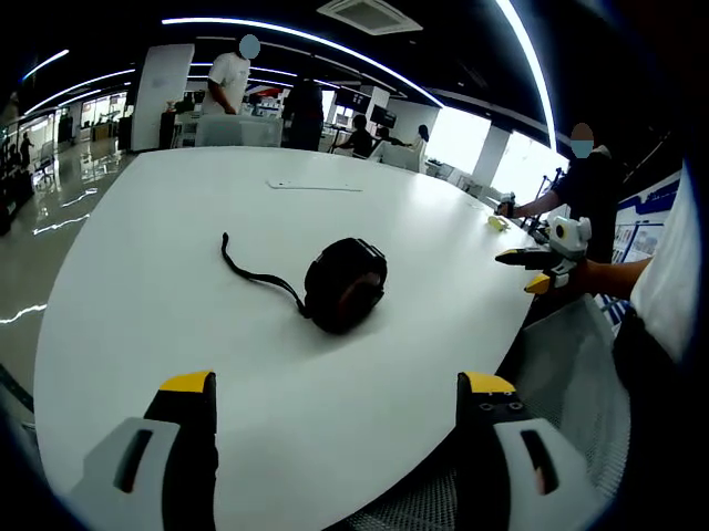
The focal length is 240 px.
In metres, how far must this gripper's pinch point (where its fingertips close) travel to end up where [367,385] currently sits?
0.096

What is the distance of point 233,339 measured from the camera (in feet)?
0.637

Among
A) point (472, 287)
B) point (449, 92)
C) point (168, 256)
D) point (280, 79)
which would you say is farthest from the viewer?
point (280, 79)

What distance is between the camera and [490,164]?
450.1 centimetres

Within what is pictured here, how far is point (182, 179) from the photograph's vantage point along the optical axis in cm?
45.2

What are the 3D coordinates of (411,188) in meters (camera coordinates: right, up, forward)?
(0.297, 0.377, 1.007)

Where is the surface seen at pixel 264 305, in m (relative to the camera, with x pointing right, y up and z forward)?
(-0.090, -0.039, 0.240)

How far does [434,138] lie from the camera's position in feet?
18.125

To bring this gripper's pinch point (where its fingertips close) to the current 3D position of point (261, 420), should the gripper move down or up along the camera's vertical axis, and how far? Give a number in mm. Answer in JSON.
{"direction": "down", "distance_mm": 58}

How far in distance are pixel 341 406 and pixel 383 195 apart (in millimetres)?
686

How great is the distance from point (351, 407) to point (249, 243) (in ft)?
0.847

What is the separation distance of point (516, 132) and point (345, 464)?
646.3cm

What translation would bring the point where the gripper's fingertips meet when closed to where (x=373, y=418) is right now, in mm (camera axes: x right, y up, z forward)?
(19, -69, 54)

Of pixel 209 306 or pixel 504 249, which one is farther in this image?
pixel 504 249

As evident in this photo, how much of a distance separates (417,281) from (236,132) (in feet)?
3.582

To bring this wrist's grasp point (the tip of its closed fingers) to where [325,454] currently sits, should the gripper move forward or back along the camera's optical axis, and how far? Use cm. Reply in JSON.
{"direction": "forward", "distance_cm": 2.0}

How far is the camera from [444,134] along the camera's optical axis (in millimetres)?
5263

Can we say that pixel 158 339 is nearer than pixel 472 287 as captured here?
Yes

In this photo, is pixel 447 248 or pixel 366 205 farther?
pixel 366 205

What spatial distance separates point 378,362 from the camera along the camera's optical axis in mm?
222

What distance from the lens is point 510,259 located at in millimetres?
343

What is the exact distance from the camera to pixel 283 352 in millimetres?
202

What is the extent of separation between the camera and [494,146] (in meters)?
4.312

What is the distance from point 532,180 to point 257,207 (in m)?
5.773

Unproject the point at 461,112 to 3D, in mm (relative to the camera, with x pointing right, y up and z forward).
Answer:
(3095, 4280, 4700)

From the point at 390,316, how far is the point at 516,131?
20.716ft

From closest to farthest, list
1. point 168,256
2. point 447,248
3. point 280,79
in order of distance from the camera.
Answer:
point 168,256, point 447,248, point 280,79
